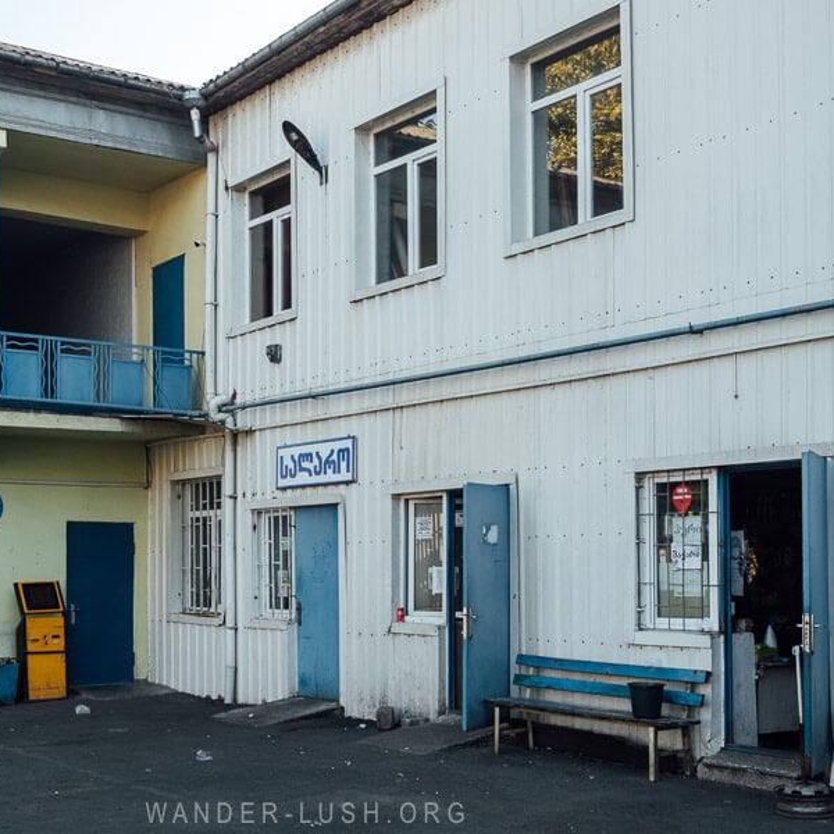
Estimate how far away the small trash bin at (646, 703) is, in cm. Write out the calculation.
Opposite edges: (645, 681), (645, 719)
Physical span ≈ 27.3 cm
Span in pixels = 719 - 681 = 38 px
Focal length ≈ 1340 px
Distance from the camera = focal length * physical span / span in pixels = 1340 * 27.3 / 38 = 962.7 cm
